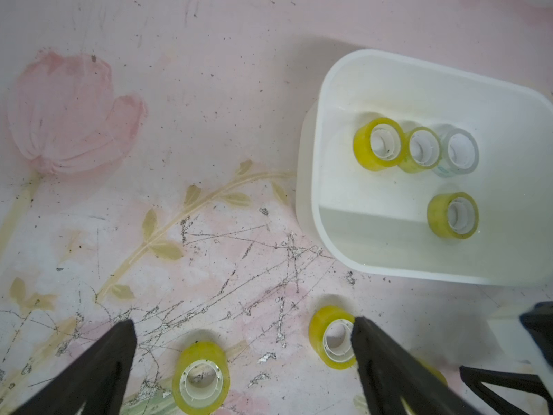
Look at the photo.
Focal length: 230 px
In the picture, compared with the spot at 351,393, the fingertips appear higher.
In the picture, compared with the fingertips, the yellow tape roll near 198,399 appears lower.
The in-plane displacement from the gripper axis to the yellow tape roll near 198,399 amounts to 0.038 m left and 0.136 m down.
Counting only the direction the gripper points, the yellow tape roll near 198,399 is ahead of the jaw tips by 0.041 m.
